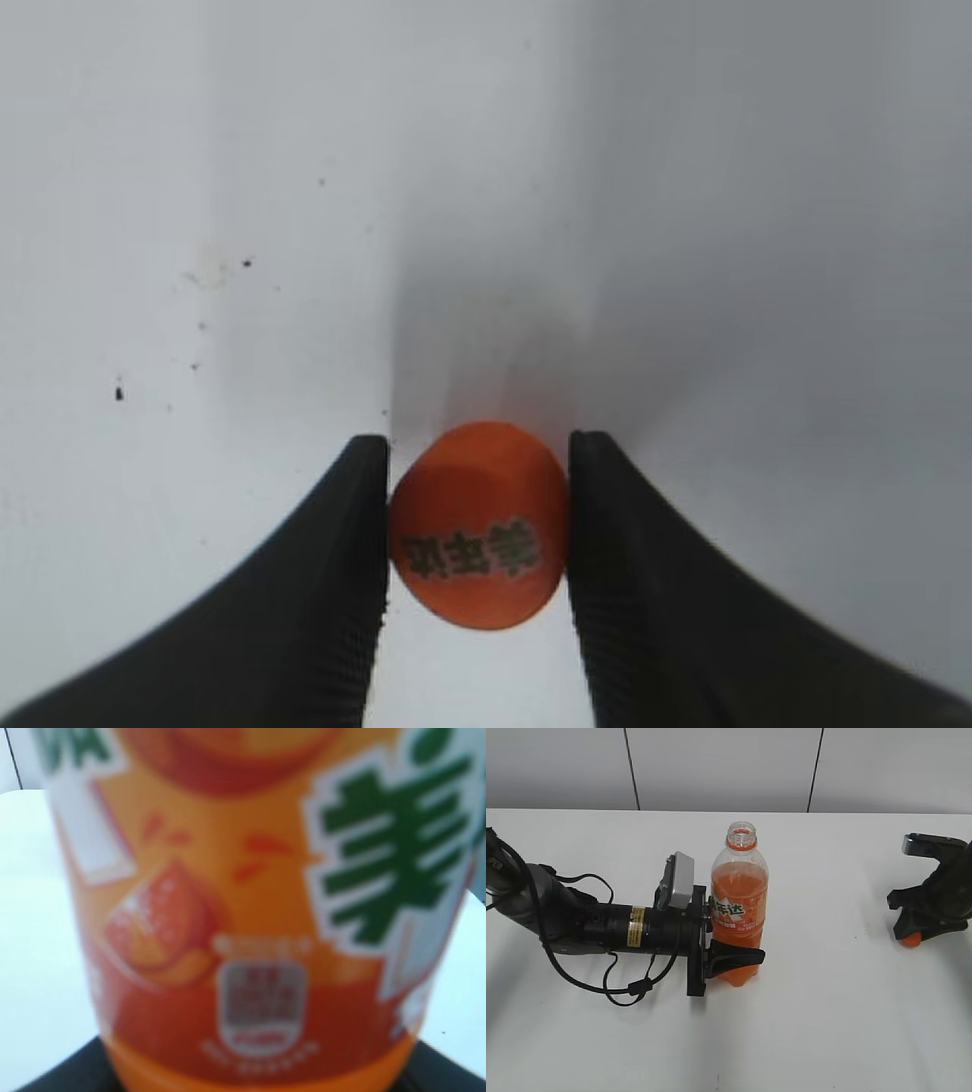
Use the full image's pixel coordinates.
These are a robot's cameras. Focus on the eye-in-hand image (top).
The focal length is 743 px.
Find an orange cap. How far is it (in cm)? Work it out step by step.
Location: (479, 524)
Edges: (477, 421), (477, 629)
Size in pixels = 629 - 421 = 208 px
Physical size ~ 3.2 cm
Distance from the camera = focal length * physical size / size in pixels = 743 * 3.2 / 208 = 11.4 cm
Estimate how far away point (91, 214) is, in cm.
13.1
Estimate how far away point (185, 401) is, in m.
0.138
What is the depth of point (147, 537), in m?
0.148
